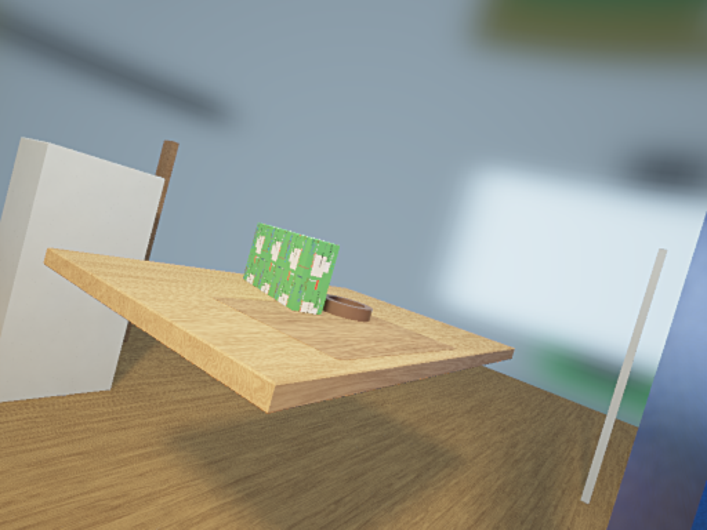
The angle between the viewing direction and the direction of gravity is 88°.
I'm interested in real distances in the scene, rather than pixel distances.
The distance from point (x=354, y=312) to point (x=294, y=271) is 13.8 cm.
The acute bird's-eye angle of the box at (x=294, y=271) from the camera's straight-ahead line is 35°.
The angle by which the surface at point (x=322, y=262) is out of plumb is 0°.
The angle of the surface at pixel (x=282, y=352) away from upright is 90°.
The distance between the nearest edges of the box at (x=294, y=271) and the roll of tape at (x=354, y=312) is 2.9 cm.
